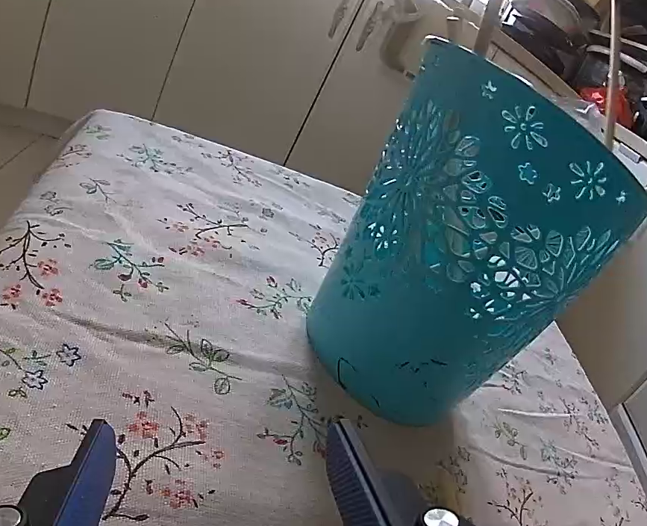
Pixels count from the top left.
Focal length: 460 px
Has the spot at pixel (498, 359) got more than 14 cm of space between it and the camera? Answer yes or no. Yes
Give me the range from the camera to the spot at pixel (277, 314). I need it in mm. 240
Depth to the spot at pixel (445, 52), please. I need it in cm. 16.7
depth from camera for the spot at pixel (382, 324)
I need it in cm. 20.2
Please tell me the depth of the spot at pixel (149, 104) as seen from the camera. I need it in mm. 1103
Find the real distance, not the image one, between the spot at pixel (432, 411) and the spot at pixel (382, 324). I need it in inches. 2.3
